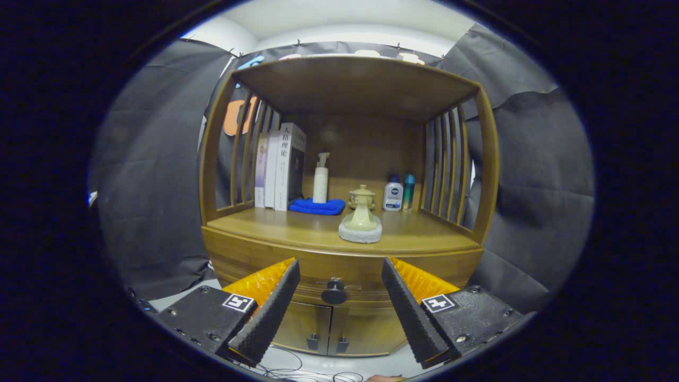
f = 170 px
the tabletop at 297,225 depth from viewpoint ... 336mm
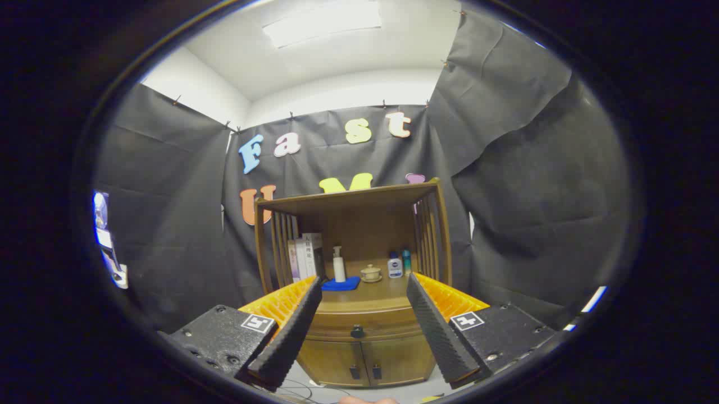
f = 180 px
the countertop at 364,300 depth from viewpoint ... 506mm
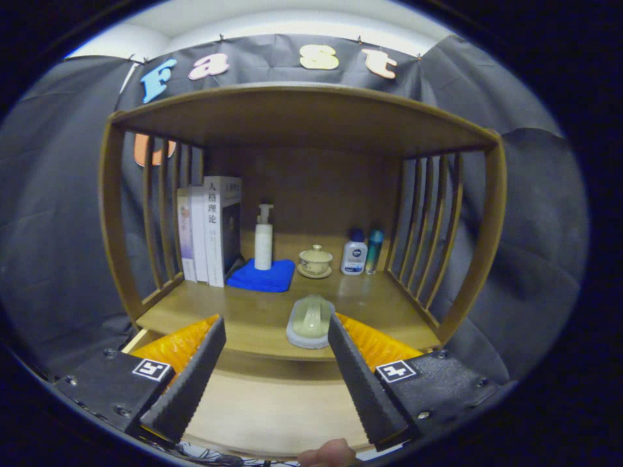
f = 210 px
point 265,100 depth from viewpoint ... 207mm
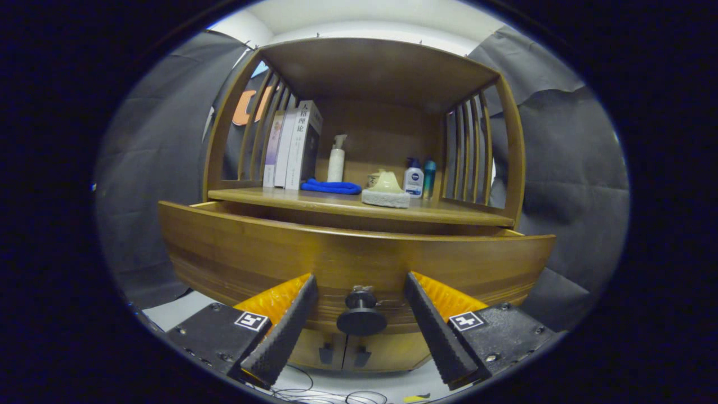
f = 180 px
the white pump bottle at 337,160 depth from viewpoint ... 586mm
